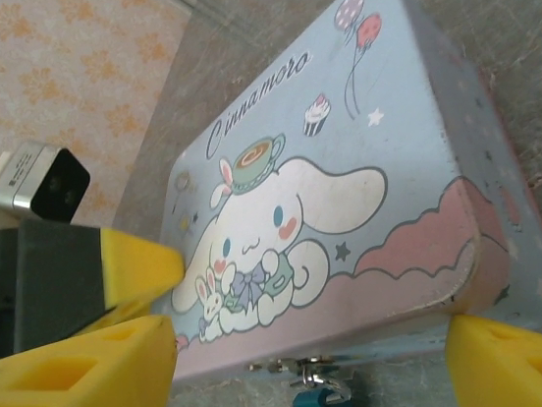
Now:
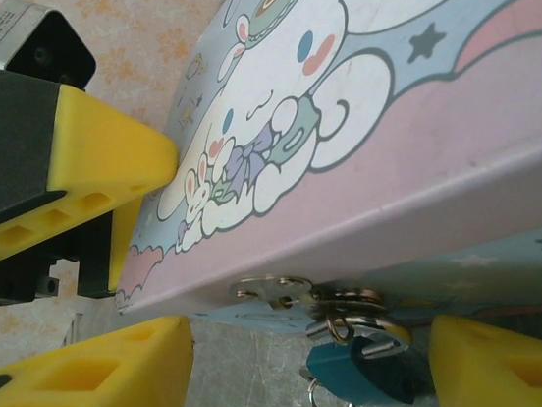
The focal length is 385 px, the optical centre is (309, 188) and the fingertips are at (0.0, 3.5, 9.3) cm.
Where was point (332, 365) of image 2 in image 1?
out of view
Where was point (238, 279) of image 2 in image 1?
[252, 362]
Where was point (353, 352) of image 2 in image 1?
[320, 399]
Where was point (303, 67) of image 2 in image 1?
[279, 231]
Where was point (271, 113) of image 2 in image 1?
[261, 256]
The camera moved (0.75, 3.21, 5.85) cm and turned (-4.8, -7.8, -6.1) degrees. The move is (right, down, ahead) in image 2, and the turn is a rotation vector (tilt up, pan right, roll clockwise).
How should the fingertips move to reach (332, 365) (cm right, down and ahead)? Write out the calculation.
In image 1: out of view, so can't triangulate
Depth ≈ 9.9 cm
Right of the camera = (x − centre x) × depth / focal length = (332 − 309) × 9.9 / 385 = 0.6 cm
Down from the camera = (y − centre y) × depth / focal length = (365 − 188) × 9.9 / 385 = 4.6 cm
Offset = (right, down, depth) − fingertips = (0.6, 4.6, 9.9) − (0.0, 3.5, 9.3) = (0.6, 1.1, 0.6) cm
If I closed now, would that point be between the fingertips? maybe
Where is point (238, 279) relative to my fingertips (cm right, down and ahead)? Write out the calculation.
In image 1: (252, 362)
Lens distortion: small
Without the rotation = (252, 362) rotated by (4.8, 7.8, 6.1) degrees = (290, 319)
Disparity in x = 290 − 238 = 52 px
Pixels from centre = 290 − 309 = -19 px
Depth = (focal length × move right − pixels from centre × move ahead) / disparity = (385 × 0.75 − (-19) × 5.85) / 52 = (288.75 − (-111.15)) / 52 = 399.9 / 52 = 7.7 cm
Right of the camera = (x − centre x) × depth / focal length = (238 − 309) × 7.7 / 385 = -1.4 cm
Down from the camera = (y − centre y) × depth / focal length = (279 − 188) × 7.7 / 385 = 1.8 cm
Offset = (right, down, depth) − fingertips = (-1.4, 1.8, 7.7) − (0.0, 3.5, 9.3) = (-1.4, -1.7, -1.6) cm
If I closed now, would that point be between the fingertips? no
